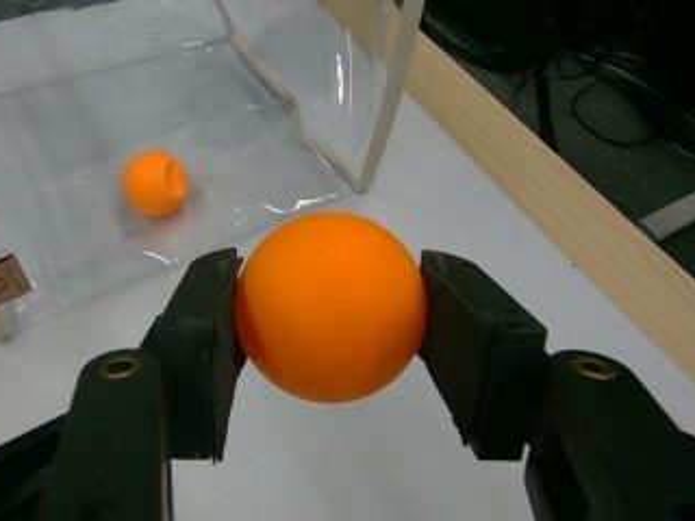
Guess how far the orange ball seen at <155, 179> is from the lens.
Approximately 279 mm.
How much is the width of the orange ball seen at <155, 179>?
roughly 38 mm
